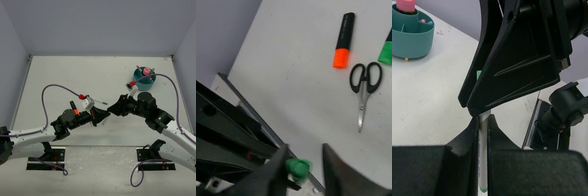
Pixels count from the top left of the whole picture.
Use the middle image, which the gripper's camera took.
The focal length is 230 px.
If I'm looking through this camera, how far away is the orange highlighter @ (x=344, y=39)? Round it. 41 centimetres
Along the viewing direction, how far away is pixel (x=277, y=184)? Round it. 9 centimetres
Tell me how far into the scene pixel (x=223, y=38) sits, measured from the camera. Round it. 72 centimetres
